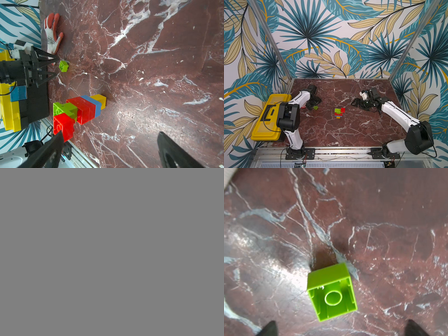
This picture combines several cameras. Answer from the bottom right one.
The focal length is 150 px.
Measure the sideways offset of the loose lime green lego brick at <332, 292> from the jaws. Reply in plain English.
For the fingers to line up with the loose lime green lego brick at <332, 292>, the hand should shift 0.7 centimetres left.
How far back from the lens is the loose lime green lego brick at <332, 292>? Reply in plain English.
Relative to the camera, the loose lime green lego brick at <332, 292> sits at a depth of 11.6 centimetres.
